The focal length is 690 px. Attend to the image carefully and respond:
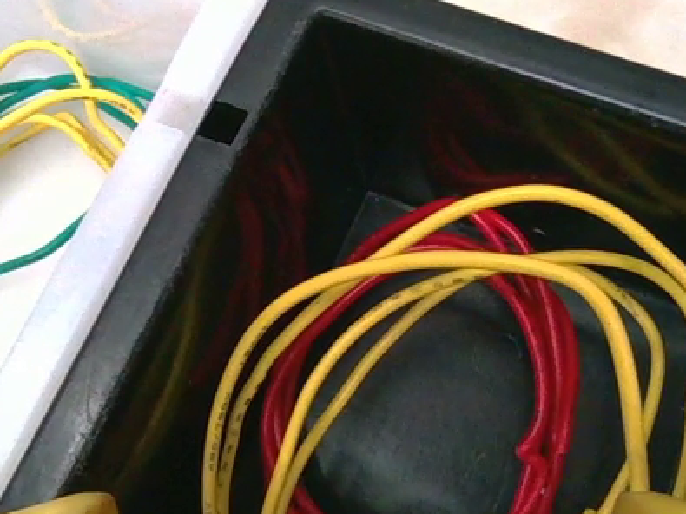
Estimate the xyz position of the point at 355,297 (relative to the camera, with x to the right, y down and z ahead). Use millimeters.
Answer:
(3, 9, 157)

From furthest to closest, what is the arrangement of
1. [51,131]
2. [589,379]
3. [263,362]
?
[51,131], [589,379], [263,362]

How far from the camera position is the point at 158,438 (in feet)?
0.401

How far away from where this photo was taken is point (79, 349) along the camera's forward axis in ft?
0.356

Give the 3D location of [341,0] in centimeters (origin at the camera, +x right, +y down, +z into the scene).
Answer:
(0.0, -4.5, 12.0)

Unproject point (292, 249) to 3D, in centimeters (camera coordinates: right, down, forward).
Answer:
(-1.1, -0.2, 14.9)

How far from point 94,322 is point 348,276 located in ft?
0.140

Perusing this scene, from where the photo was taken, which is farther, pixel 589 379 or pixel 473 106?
pixel 589 379

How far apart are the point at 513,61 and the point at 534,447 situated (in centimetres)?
8.3

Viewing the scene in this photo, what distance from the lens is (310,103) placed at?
0.130m

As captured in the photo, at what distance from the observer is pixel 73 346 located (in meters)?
0.109

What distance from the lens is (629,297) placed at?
0.148 meters

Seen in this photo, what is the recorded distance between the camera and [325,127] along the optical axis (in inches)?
5.56

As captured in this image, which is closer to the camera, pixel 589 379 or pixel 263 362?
pixel 263 362

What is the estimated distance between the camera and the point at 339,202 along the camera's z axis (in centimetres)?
16.5

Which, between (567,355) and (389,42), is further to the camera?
(567,355)

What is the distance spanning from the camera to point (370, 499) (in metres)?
0.166

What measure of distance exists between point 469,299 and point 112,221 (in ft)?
0.316

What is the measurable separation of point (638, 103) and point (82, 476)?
0.343 ft

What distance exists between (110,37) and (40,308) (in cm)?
8.3

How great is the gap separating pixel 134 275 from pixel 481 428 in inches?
3.78

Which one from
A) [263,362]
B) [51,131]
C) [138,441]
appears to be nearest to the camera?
[138,441]

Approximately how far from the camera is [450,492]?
16.3cm
